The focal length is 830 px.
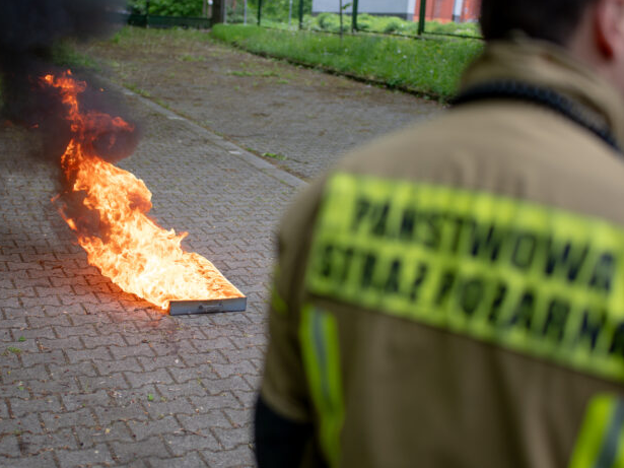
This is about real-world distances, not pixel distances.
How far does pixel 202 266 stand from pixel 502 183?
526 centimetres

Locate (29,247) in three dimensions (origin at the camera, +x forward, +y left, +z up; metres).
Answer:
(6.94, 2.39, -0.11)

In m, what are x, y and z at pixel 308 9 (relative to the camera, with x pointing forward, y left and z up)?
(38.86, 0.15, 10.52)

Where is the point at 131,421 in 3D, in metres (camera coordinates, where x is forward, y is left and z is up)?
(4.34, 0.95, -0.99)

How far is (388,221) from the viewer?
53.6 inches

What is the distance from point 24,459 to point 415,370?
3.14 metres

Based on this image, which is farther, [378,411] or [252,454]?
[252,454]

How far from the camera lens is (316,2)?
1395 inches

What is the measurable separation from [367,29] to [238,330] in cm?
2192

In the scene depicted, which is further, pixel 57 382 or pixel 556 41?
pixel 57 382

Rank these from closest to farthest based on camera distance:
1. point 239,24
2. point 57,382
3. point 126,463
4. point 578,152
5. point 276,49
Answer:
point 578,152, point 126,463, point 57,382, point 276,49, point 239,24

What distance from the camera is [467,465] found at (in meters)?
1.28

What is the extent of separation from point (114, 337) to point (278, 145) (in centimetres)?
716

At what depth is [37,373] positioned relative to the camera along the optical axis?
4769mm

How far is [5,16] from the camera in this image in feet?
23.3

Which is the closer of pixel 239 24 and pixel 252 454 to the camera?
pixel 252 454

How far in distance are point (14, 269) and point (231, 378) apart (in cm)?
241

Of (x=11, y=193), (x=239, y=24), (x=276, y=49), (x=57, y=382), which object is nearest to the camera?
(x=57, y=382)

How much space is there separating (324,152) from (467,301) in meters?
10.6

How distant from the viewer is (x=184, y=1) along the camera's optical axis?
1485 inches

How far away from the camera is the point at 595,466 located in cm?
124

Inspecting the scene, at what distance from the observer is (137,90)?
1658cm

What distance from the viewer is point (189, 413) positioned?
448 centimetres
